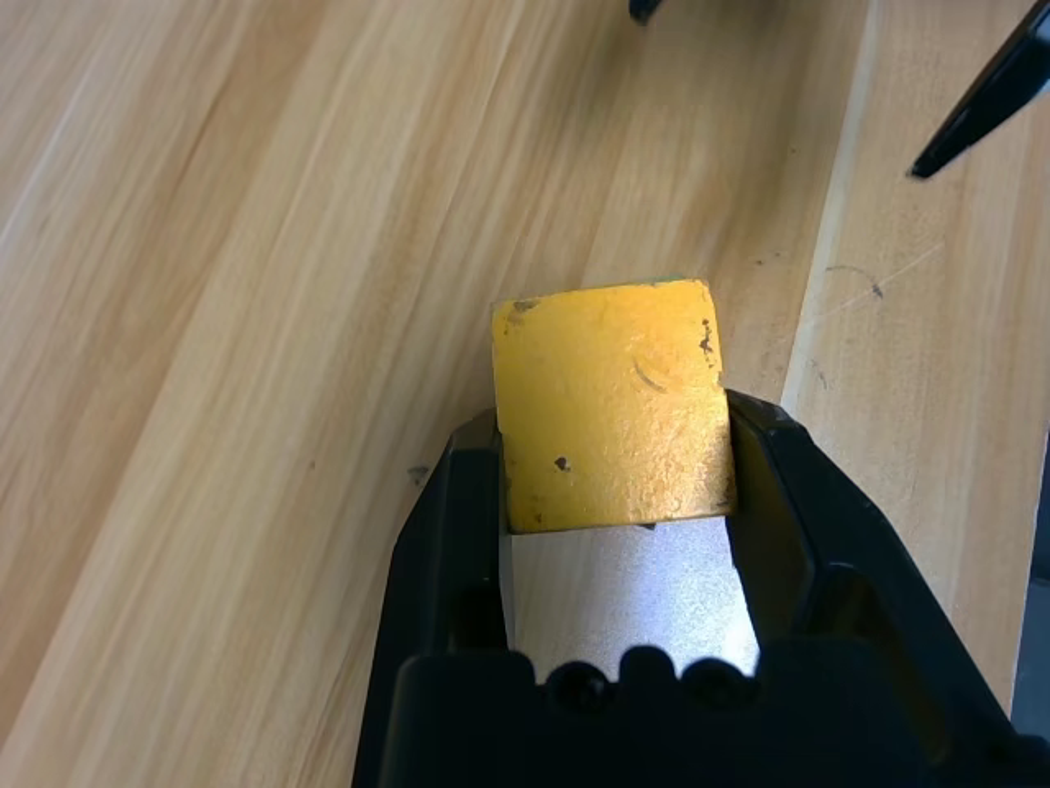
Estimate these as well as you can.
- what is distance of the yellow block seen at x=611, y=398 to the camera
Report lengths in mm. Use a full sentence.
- The z-distance from the camera to the yellow block seen at x=611, y=398 is 112 mm.
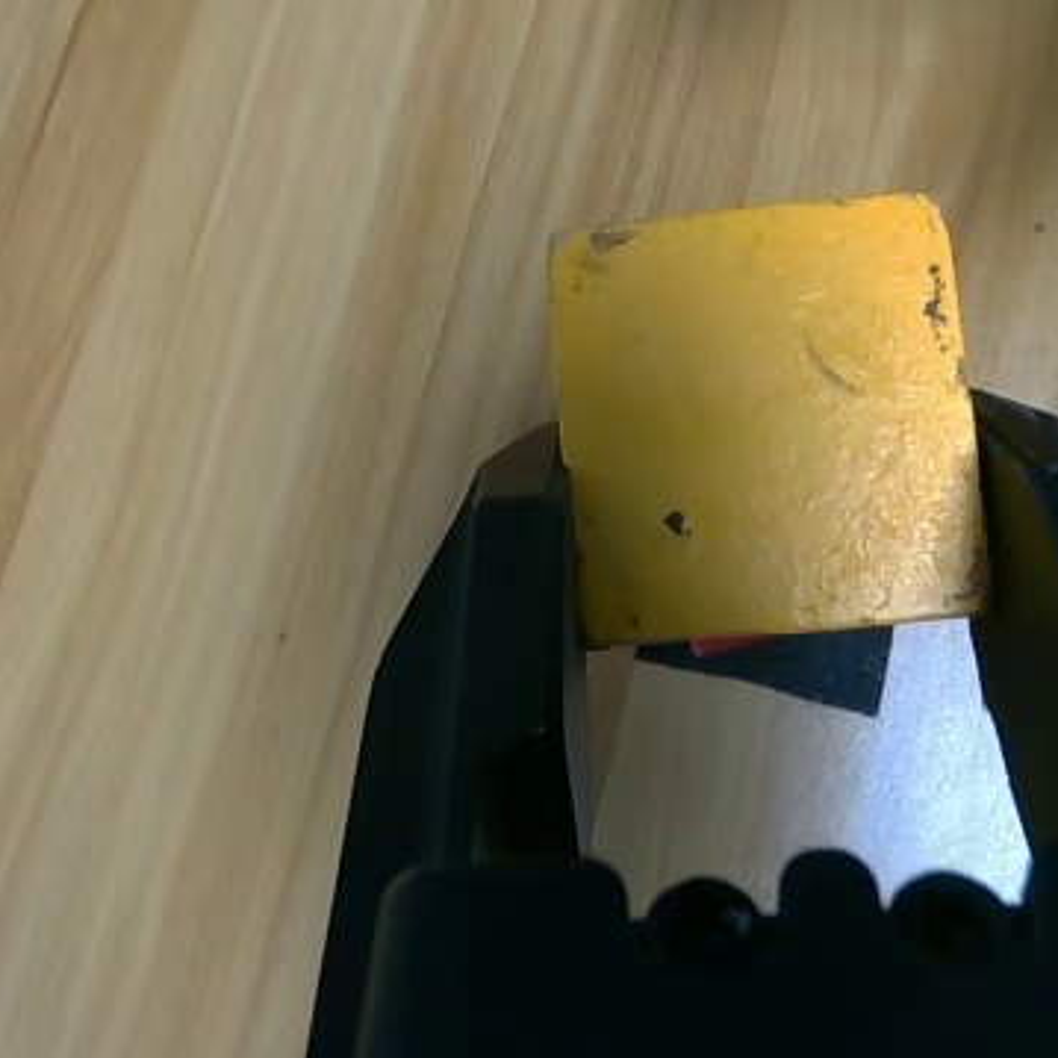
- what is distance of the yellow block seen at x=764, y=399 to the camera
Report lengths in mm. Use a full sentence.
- The z-distance from the camera to the yellow block seen at x=764, y=399 is 111 mm.
